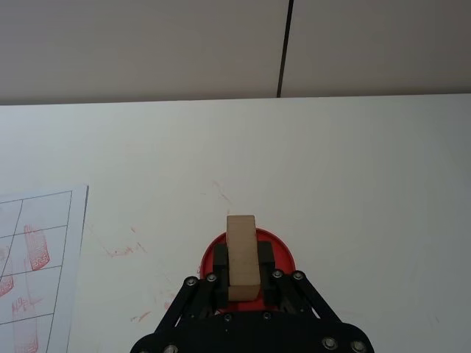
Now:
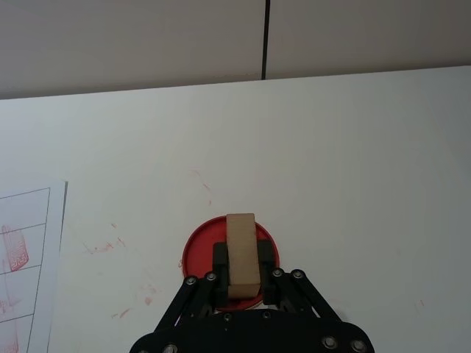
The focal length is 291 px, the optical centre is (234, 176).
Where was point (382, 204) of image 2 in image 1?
[393, 220]
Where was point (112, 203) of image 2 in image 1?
[133, 208]
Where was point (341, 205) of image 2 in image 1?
[354, 220]
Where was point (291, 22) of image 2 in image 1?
[309, 45]
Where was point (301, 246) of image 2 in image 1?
[315, 258]
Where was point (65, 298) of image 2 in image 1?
[85, 300]
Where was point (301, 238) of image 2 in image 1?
[315, 250]
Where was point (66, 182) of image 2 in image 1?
[87, 185]
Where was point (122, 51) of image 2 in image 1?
[146, 64]
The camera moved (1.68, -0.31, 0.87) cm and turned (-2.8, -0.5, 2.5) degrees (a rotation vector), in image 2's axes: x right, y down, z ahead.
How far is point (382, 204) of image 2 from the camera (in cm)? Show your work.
In image 1: (393, 220)
Lens distortion: small
Without the rotation = (393, 220) rotated by (2.8, 0.5, -2.5) degrees = (397, 199)
Shift in x = 397 - 382 = 15 px
Pixels from centre = 397 - 234 = 163 px
Depth = (focal length * move right - pixels from centre * move ahead) / shift = (291 * 1.68 - 163 * 0.87) / 15 = (488.88 - 141.81) / 15 = 347.07 / 15 = 23.1 cm
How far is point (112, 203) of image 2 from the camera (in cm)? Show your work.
In image 1: (133, 208)
Lens distortion: small
Without the rotation = (133, 208) rotated by (2.8, 0.5, -2.5) degrees = (137, 198)
Shift in x = 137 - 112 = 25 px
Pixels from centre = 137 - 234 = -97 px
Depth = (focal length * move right - pixels from centre * move ahead) / shift = (291 * 1.68 - (-97) * 0.87) / 25 = (488.88 - (-84.39)) / 25 = 573.27 / 25 = 22.9 cm
